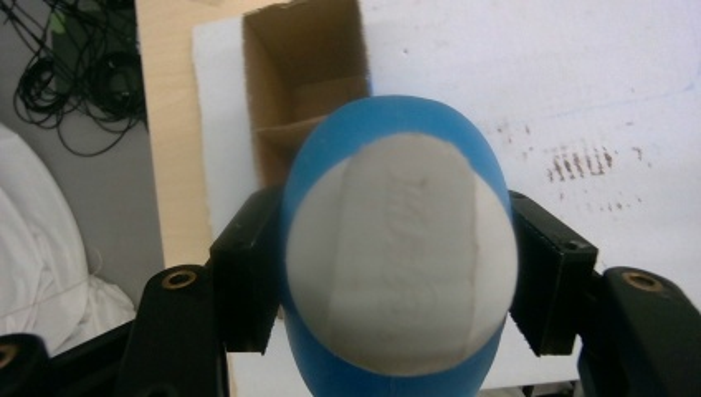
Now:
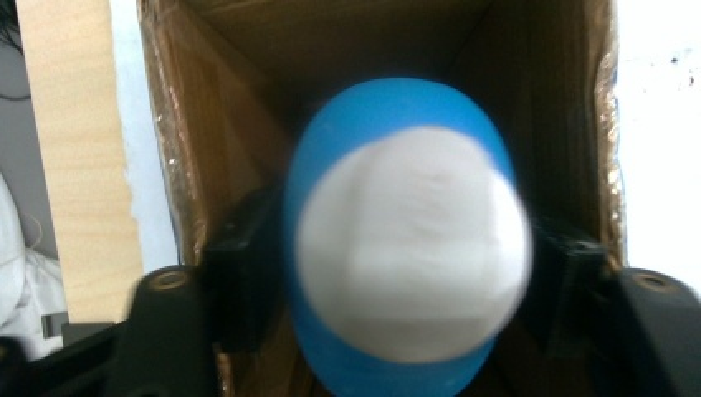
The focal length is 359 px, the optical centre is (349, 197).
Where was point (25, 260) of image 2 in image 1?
[88, 284]
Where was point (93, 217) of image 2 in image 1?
[185, 226]
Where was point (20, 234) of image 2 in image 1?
[85, 262]
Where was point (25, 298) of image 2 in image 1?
[87, 316]
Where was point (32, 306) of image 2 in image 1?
[91, 323]
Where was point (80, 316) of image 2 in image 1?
hidden
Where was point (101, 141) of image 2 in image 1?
[192, 182]
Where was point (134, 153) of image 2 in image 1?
[212, 188]
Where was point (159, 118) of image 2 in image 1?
[256, 170]
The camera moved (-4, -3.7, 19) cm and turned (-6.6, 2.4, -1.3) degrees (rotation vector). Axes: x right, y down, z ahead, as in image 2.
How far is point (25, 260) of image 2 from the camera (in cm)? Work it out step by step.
In image 1: (88, 284)
Lens distortion: small
Corrected for the turn = (88, 284) rotated by (6.6, -2.4, 1.3) degrees = (68, 237)
Parallax in x = 68 − 25 = 43 px
Pixels from centre = 68 − 349 = -281 px
Depth = (focal length × move right − pixels from centre × move ahead) ÷ parallax = (359 × (-4) − (-281) × 19) ÷ 43 = (-1436 − (-5339)) ÷ 43 = 3903 ÷ 43 = 90.8 cm
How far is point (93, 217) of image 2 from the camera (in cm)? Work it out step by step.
In image 1: (185, 226)
Lens distortion: small
Corrected for the turn = (185, 226) rotated by (6.6, -2.4, 1.3) degrees = (167, 181)
Parallax in x = 167 − 93 = 74 px
Pixels from centre = 167 − 349 = -182 px
Depth = (focal length × move right − pixels from centre × move ahead) ÷ parallax = (359 × (-4) − (-182) × 19) ÷ 74 = (-1436 − (-3458)) ÷ 74 = 2022 ÷ 74 = 27.3 cm
